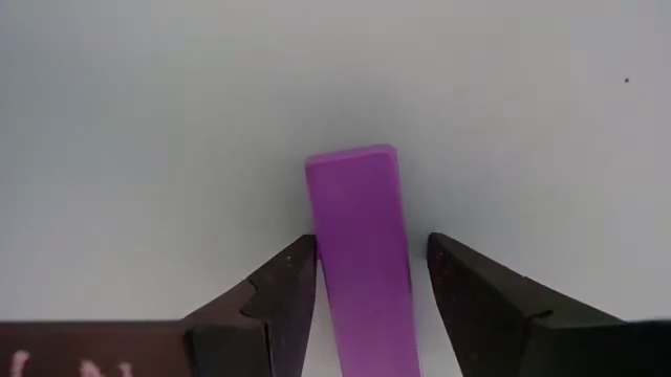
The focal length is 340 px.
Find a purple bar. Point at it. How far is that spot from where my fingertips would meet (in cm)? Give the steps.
Where the fingertips would meet: at (369, 251), depth ≈ 11.0 cm
Purple bar: at (352, 176), depth ≈ 9.0 cm
Ahead = object depth − fingertip depth = 9.0 − 11.0 = -2.0 cm
Right of the fingertips ≈ -0.6 cm
Down from the fingertips ≈ -2.3 cm
Straight-line distance = √(ahead² + right² + down²) = √((-2.0)² + (-0.6)² + (-2.3)²) = 3.1 cm
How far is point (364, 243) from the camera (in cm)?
9.4
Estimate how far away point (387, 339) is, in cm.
10.1
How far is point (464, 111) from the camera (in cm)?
10.0
